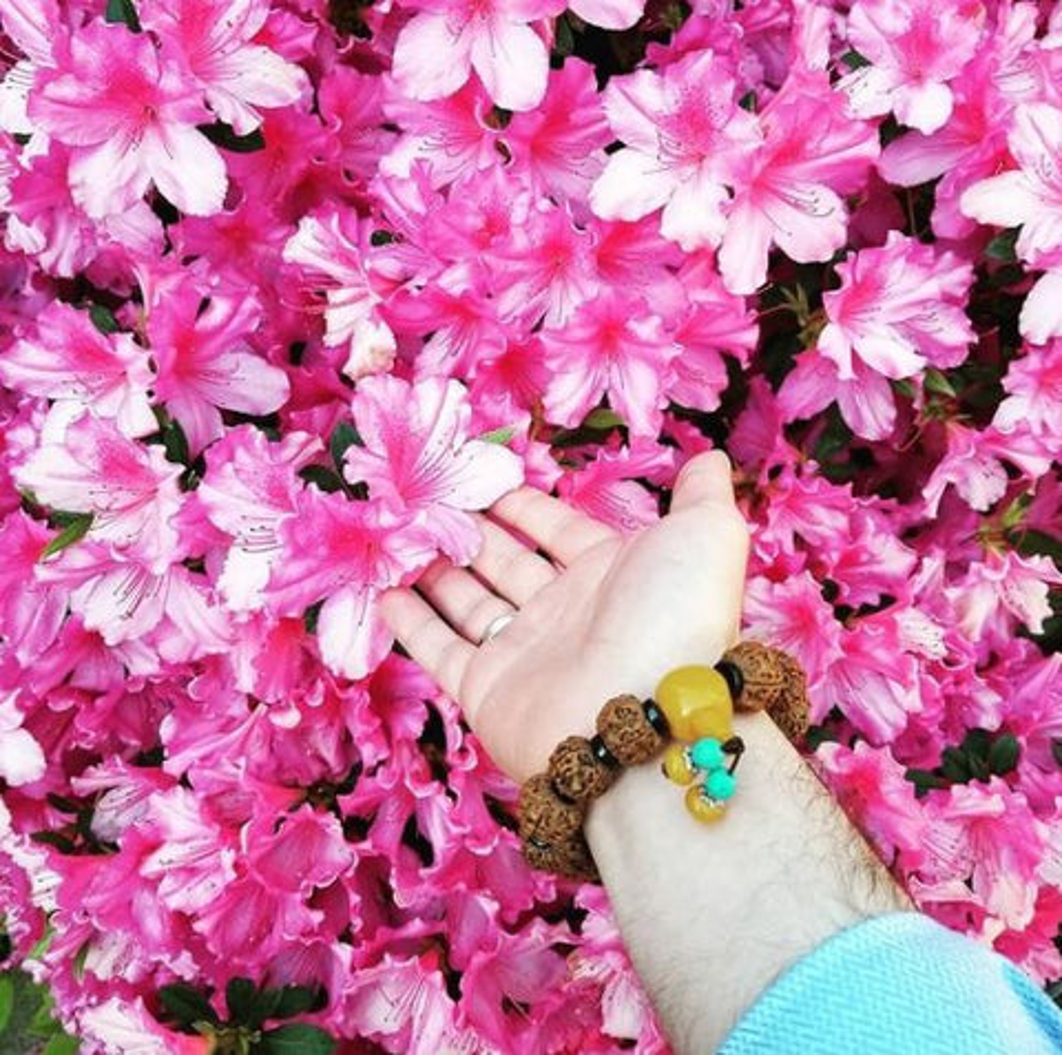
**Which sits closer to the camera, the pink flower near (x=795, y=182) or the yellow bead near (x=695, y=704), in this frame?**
The yellow bead

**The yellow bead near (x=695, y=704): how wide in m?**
0.019m

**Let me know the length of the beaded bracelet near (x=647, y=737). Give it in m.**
0.080m

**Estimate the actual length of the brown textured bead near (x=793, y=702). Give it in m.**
0.022m

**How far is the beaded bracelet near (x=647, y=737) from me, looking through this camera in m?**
0.510m

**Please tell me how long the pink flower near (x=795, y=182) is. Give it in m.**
0.061m

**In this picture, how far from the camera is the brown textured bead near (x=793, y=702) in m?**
0.539m

